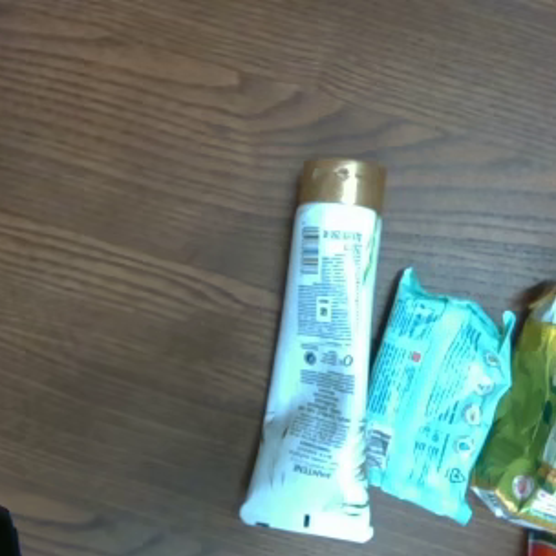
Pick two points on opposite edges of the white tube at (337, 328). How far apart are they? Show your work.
Physical size ~ 21.1 cm
Edge pixels: (304, 533), (364, 163)
Size in the image = sqrt((364 - 304)**2 + (533 - 163)**2) = 375 px
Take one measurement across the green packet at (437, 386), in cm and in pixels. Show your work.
Physical size ~ 12.0 cm
Edge pixels: (404, 498), (464, 301)
Size in the image = sqrt((464 - 404)**2 + (498 - 301)**2) = 206 px
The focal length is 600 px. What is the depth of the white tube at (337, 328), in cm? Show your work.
Distance = focal length * physical size / size in the image = 600 * 21.1 / 375 = 33.8 cm
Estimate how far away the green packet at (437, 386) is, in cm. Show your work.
Distance = focal length * physical size / size in the image = 600 * 12.0 / 206 = 35.0 cm
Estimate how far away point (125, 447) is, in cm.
36.5
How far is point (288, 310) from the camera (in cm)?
33.8
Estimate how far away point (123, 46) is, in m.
0.364
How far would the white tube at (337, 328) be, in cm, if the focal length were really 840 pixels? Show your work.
Distance = focal length * physical size / size in the image = 840 * 21.1 / 375 = 47.3 cm
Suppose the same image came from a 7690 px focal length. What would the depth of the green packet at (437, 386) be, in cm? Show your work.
Distance = focal length * physical size / size in the image = 7690 * 12.0 / 206 = 448.0 cm
